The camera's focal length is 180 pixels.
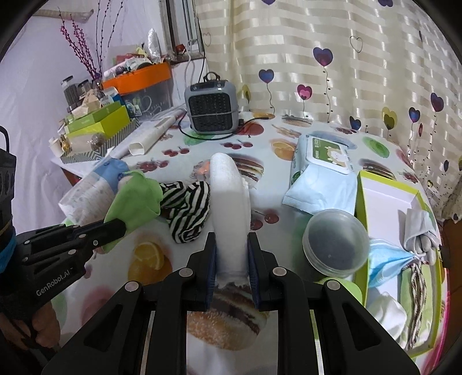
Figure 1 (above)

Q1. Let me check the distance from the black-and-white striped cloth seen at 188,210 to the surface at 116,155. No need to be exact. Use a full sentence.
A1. A straight line from the black-and-white striped cloth seen at 188,210 to the surface at 116,155 would be 375 mm long.

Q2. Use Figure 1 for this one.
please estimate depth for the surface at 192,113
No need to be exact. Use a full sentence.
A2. In camera coordinates, the surface at 192,113 has a depth of 378 mm.

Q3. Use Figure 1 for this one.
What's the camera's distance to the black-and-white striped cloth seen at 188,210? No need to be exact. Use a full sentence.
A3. The camera is separated from the black-and-white striped cloth seen at 188,210 by 222 mm.

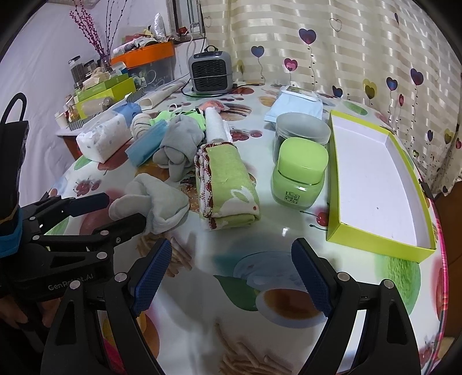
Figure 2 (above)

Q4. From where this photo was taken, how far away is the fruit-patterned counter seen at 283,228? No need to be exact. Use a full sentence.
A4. The fruit-patterned counter seen at 283,228 has a depth from the camera of 170 mm.

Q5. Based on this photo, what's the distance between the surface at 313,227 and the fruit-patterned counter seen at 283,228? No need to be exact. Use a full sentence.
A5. distance from the surface at 313,227 to the fruit-patterned counter seen at 283,228 is roughly 33 mm

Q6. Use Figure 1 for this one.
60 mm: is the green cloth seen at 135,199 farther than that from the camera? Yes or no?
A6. Yes.

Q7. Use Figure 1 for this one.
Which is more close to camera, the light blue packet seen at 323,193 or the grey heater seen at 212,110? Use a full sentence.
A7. Of the grey heater seen at 212,110 and the light blue packet seen at 323,193, the one nearer the lens is the light blue packet.

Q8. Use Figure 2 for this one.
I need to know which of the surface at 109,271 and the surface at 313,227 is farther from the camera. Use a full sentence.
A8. Comparing the surface at 313,227 and the surface at 109,271, the more distant object is the surface at 313,227.

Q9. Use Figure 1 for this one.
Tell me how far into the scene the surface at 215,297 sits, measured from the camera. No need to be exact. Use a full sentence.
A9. The estimated depth of the surface at 215,297 from the camera is 165 mm.

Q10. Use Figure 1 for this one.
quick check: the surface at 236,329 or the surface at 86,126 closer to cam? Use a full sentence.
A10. Of the surface at 236,329 and the surface at 86,126, the camera is closer to the surface at 236,329.

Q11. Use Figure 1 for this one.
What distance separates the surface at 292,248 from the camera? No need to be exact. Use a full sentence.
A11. The surface at 292,248 lies at roughly 198 mm from the camera.

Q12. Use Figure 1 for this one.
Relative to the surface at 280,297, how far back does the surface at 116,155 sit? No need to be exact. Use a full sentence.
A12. Seen from the camera, the surface at 116,155 lies further off than the surface at 280,297 by about 371 mm.

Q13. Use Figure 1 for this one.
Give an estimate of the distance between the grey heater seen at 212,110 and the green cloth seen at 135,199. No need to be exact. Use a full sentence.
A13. From the grey heater seen at 212,110 to the green cloth seen at 135,199 it is 293 mm.

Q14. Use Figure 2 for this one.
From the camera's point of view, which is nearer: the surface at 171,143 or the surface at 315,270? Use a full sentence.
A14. When the surface at 171,143 and the surface at 315,270 are compared by distance to the camera, the closer is the surface at 315,270.

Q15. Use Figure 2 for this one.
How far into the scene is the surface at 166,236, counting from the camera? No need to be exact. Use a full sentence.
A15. The scene depth at the surface at 166,236 is 171 mm.

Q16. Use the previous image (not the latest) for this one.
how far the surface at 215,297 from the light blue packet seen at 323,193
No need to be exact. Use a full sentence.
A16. distance from the surface at 215,297 to the light blue packet seen at 323,193 is roughly 171 mm

